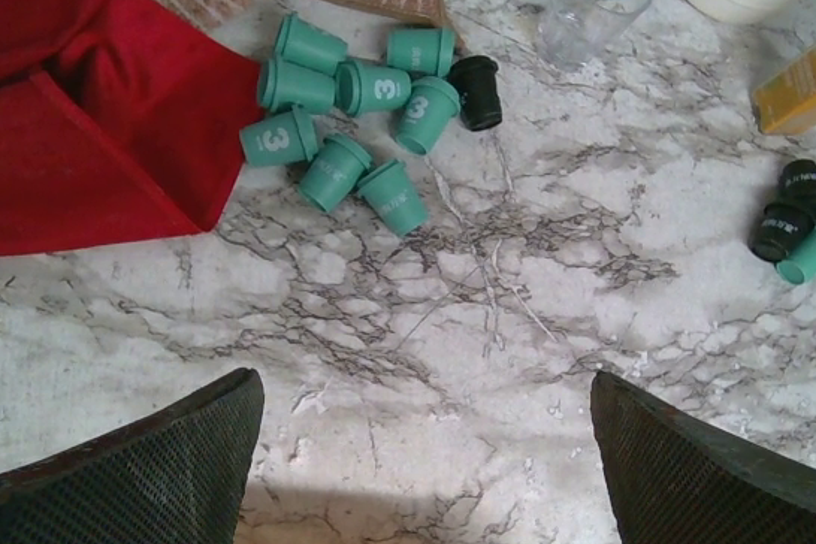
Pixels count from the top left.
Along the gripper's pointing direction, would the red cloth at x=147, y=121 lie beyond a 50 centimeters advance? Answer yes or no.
no
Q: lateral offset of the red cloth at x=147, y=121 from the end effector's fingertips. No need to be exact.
left by 17 centimeters
